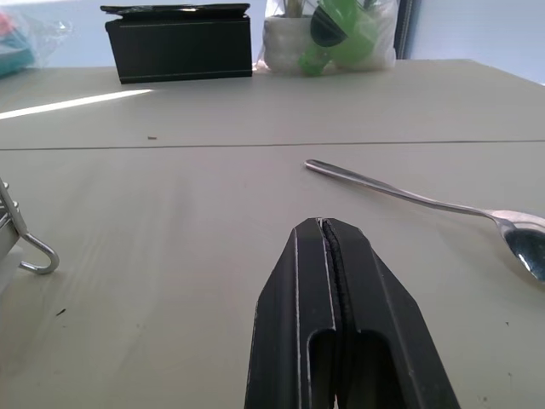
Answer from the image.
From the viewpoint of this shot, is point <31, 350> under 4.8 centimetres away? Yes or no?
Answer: no
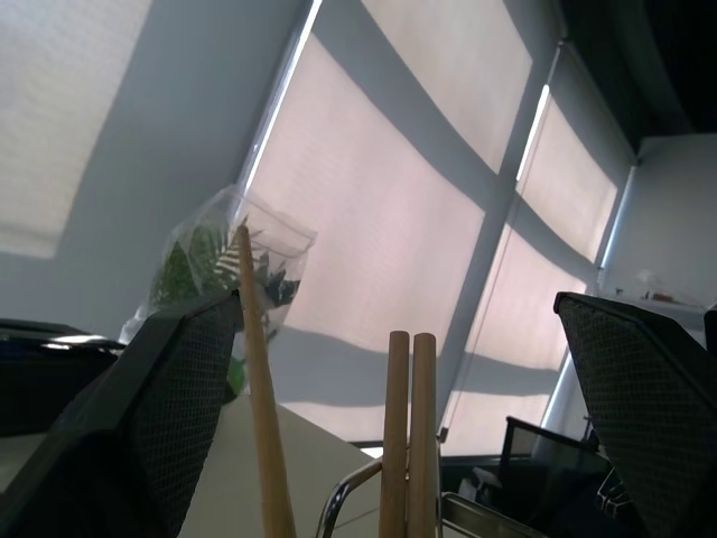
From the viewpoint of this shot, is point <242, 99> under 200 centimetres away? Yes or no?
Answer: yes
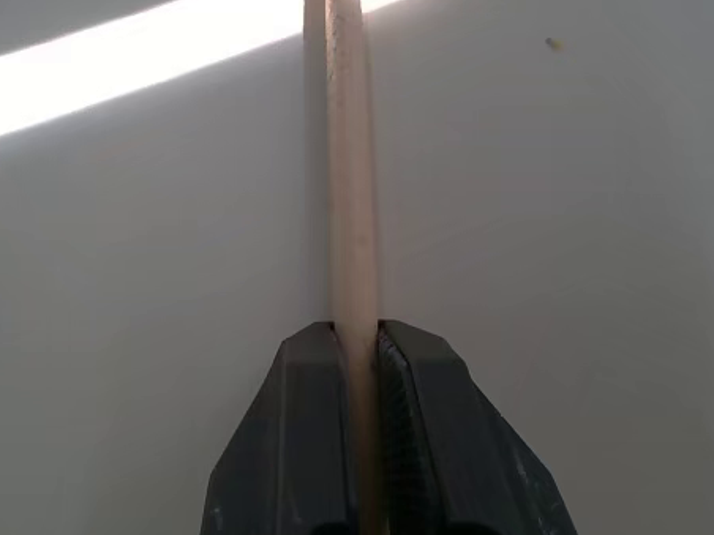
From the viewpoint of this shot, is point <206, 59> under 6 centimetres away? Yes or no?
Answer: no
